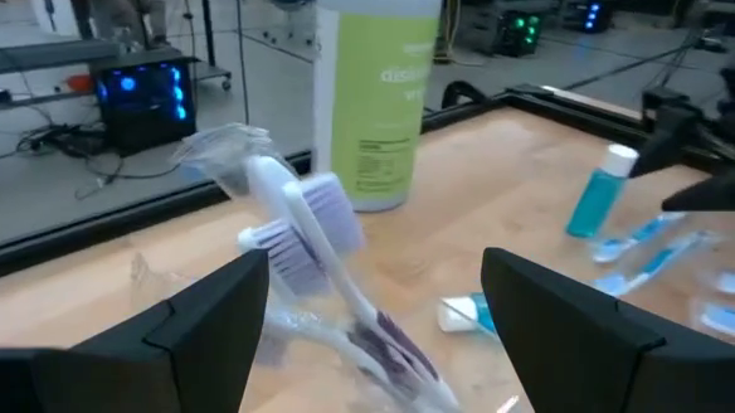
Question: How close are the fingertips to the toothbrush located at [613, 247], distance-wise?
Answer: around 36.3 cm

